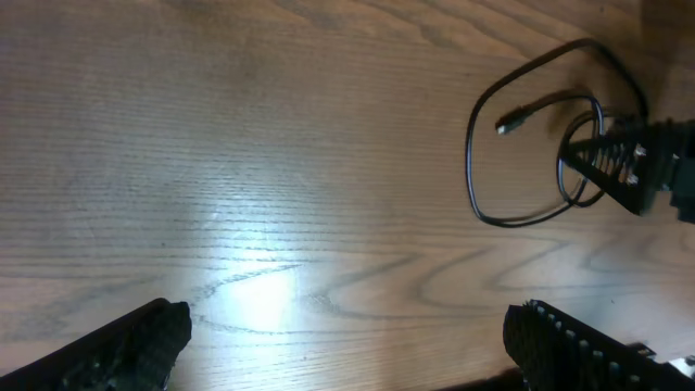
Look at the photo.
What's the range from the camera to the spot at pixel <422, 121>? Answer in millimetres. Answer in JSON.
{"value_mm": 278}
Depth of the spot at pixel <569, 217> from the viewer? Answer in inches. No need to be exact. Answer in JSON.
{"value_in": 15}
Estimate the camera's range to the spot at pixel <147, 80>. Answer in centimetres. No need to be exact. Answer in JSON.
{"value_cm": 21}
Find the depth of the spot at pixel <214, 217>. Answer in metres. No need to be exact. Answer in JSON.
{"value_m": 0.26}
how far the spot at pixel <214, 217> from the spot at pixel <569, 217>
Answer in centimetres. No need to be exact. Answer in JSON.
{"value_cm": 36}
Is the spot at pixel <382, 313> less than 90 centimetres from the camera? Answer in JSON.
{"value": true}
